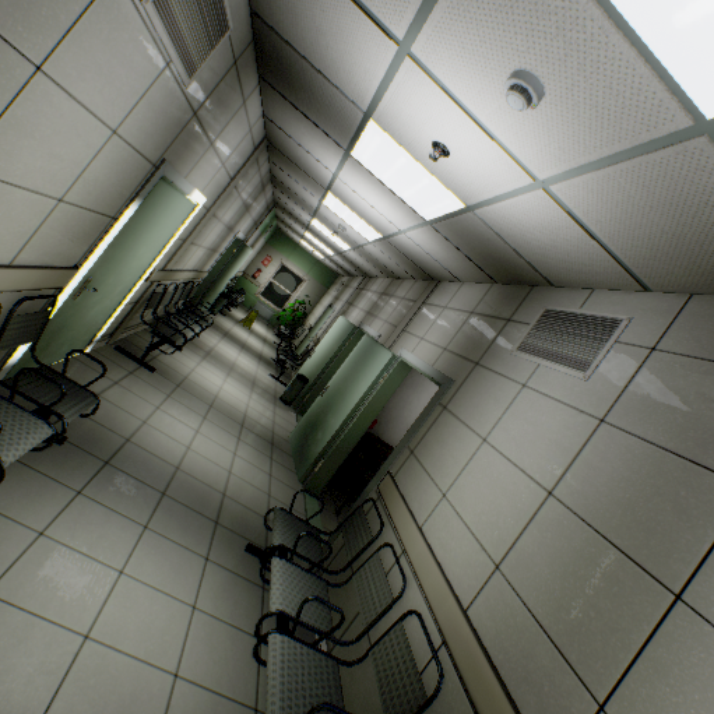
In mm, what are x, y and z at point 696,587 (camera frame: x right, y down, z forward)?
(1232, 829, 1577)

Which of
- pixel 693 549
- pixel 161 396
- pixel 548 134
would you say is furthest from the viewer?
pixel 161 396

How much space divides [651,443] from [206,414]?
5.12 meters

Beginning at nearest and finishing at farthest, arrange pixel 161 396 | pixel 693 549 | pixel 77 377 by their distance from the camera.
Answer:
pixel 693 549 < pixel 77 377 < pixel 161 396

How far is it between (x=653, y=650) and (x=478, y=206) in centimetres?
271

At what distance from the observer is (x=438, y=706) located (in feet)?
7.38

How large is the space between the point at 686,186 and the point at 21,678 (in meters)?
3.44

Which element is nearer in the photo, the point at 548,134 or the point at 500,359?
the point at 548,134

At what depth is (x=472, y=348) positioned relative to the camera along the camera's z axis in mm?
4190

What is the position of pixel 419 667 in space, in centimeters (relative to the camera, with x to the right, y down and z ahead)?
(35, 166, 249)

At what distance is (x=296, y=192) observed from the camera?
25.0ft

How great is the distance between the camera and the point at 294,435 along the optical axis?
7.02m

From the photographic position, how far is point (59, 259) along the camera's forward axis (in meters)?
3.09

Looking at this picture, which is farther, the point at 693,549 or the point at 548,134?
the point at 548,134

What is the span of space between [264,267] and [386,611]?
1609 cm

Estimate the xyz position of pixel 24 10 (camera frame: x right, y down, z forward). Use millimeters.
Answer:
(-1118, -1177, 1537)

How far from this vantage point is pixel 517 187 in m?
2.56

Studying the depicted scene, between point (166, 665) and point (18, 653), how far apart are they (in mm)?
702

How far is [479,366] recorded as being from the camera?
3.87 meters

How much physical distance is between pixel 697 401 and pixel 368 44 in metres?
2.43

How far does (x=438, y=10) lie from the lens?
1.75 m

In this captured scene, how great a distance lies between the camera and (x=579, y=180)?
2.10m

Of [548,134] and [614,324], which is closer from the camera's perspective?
[548,134]
